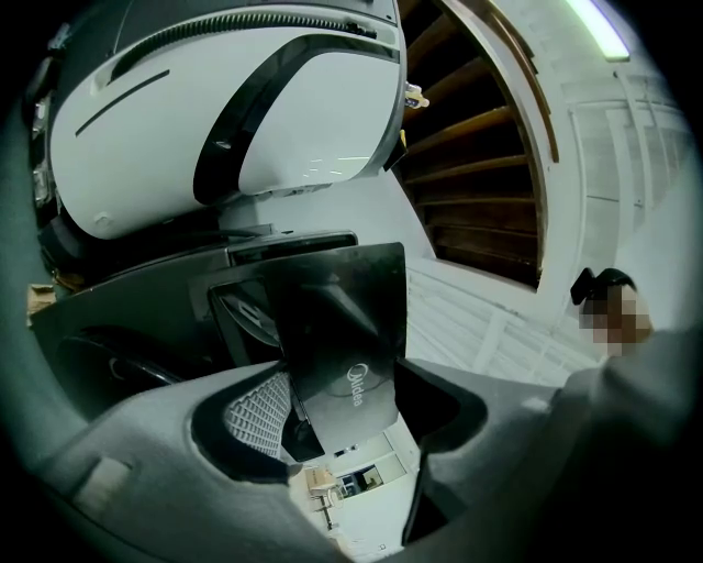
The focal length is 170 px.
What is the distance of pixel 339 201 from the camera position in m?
1.491

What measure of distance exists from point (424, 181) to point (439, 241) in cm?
74.1

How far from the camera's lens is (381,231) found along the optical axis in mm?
1729

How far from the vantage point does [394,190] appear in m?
1.635

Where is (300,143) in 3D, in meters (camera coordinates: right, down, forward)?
(-0.093, -0.259, 0.261)

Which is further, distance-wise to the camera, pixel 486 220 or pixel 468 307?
pixel 468 307

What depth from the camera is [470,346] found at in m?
1.830

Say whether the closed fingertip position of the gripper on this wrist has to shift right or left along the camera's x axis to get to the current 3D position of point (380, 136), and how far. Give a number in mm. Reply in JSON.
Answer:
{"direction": "right", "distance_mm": 60}

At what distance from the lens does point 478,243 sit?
138.2 centimetres

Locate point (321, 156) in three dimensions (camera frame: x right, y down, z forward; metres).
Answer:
(-0.059, -0.258, 0.304)

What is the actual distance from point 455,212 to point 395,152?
4.402ft

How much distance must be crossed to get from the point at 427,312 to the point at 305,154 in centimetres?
283.0

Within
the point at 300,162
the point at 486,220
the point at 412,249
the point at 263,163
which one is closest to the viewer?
the point at 263,163

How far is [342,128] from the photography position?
259 millimetres

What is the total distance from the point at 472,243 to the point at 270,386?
1.931 m

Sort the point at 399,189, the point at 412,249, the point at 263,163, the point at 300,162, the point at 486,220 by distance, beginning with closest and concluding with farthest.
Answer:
the point at 263,163 → the point at 300,162 → the point at 486,220 → the point at 399,189 → the point at 412,249

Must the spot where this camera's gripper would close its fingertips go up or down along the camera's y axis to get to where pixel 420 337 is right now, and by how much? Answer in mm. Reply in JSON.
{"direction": "down", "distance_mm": 1045}

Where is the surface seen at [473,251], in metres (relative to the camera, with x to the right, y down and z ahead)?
(1.270, -0.274, 1.449)

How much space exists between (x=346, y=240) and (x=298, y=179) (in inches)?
11.64

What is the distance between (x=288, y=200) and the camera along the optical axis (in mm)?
1335

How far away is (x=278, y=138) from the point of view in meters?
0.236

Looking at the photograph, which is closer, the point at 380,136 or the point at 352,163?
the point at 380,136

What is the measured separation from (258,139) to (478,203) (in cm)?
163.2

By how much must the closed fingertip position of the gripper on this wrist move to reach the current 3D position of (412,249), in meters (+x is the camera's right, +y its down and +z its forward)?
(0.771, -0.413, 1.844)

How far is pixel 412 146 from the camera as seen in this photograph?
1149 mm

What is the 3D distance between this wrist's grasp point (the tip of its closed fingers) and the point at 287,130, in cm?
36.4
